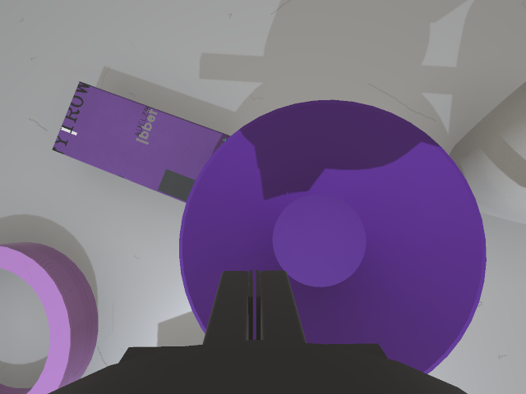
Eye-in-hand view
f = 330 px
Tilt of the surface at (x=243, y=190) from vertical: 38 deg
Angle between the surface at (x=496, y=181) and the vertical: 7 deg
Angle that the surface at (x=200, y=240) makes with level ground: 53 deg
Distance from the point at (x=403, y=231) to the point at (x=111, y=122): 15.9 centimeters
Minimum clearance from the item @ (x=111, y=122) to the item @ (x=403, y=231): 1.7 centimeters
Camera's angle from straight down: 7 deg
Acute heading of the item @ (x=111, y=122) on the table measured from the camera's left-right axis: 21 deg
